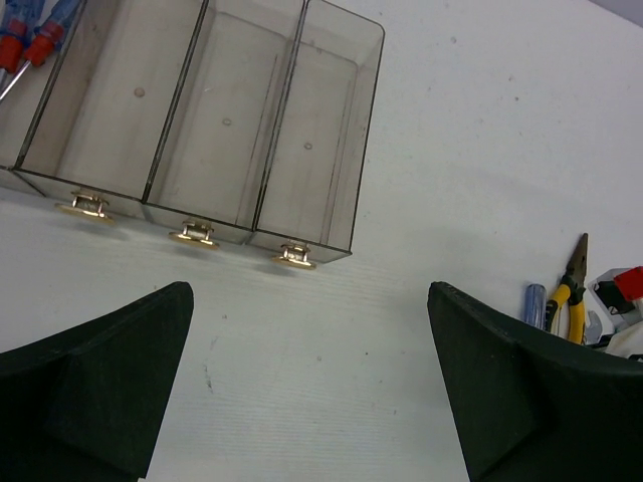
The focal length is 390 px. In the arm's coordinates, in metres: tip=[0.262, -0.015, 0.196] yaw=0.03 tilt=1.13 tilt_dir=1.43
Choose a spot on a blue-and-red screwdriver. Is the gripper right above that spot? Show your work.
Blue-and-red screwdriver: pixel (50, 34)
Spot straight below the gripper: (242, 313)
Gap right in the image ≈ -0.164 m
Gap up in the image ≈ 0.218 m
Image right, in the arm's axes = (cos(yaw), sin(yaw)) = (cos(0.03), sin(0.03)) = (1.000, 0.030)
Image up, in the arm's axes = (-sin(yaw), cos(yaw)) = (-0.030, 1.000)
Move = gap right · image right + gap up · image up = -0.164 · (1.000, 0.030) + 0.218 · (-0.030, 1.000) = (-0.171, 0.213) m
Target = tip + move = (0.262, -0.015) + (-0.171, 0.213) = (0.091, 0.198) m
Length of the move = √((-0.171)² + 0.213²) = 0.273 m
Lined up (within 0.02 m)? 0.273 ≥ 0.02, so no
